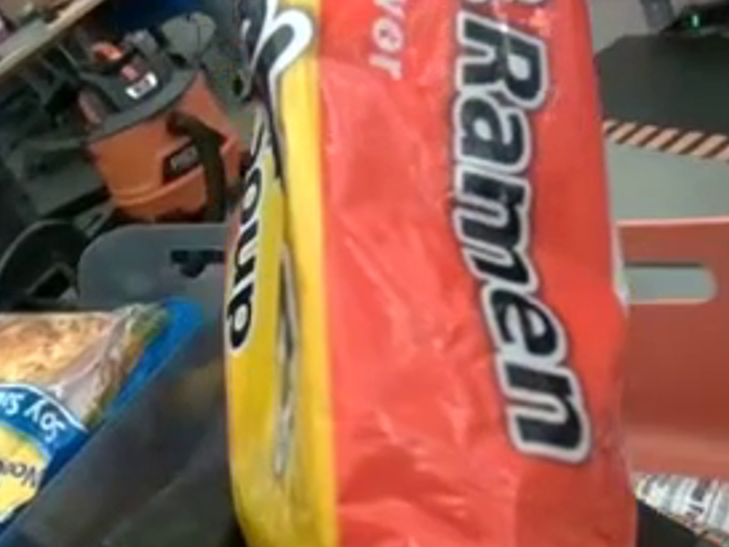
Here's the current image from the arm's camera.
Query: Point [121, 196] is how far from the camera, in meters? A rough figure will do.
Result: Approx. 2.69 m.
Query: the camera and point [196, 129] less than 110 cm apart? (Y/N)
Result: N.
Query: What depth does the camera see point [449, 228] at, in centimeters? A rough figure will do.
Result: Approx. 7 cm.
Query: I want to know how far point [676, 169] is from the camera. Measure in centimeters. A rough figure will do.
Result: Approx. 196 cm.
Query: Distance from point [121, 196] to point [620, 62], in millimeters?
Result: Approx. 1524 mm.
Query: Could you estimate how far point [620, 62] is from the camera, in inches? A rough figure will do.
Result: Approx. 98 in.
